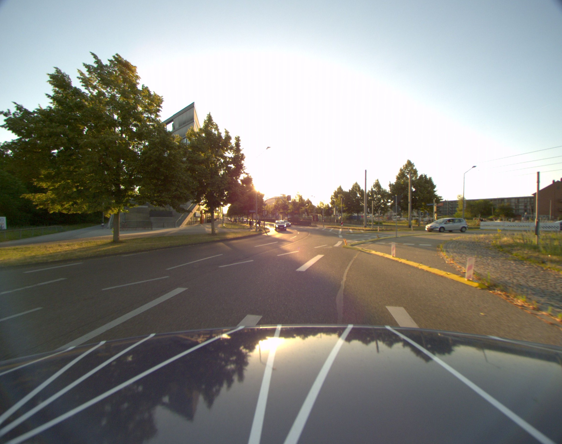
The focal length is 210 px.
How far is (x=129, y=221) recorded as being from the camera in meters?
35.5

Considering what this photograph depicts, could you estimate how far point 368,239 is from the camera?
16.1 meters

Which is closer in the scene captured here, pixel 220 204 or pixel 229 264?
pixel 229 264

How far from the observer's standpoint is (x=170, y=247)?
40.8 ft

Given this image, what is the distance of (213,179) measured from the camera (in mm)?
20431

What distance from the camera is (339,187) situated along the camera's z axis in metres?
77.6

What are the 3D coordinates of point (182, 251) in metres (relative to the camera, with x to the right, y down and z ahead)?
(-5.42, 1.62, 11.51)

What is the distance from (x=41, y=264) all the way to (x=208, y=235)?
14468 millimetres

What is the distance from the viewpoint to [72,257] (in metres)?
9.68

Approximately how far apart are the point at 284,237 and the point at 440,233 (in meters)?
16.2

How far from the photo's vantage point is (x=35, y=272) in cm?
732

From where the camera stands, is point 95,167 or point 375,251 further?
point 95,167

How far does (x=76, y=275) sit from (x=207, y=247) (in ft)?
21.6

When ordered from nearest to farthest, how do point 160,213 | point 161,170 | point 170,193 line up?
point 161,170 < point 170,193 < point 160,213

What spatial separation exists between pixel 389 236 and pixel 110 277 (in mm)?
18532

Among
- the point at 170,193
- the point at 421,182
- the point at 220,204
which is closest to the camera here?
the point at 170,193

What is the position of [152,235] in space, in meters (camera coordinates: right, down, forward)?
(-14.02, 1.41, 22.90)

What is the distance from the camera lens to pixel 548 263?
20.3 ft

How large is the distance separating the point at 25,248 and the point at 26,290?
41.5ft

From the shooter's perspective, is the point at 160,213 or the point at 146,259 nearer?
the point at 146,259

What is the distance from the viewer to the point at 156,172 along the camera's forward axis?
14121 millimetres

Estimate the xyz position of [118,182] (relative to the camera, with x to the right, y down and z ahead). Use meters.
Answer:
(-11.70, -2.84, 15.03)

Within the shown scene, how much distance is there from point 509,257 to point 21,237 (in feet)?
108
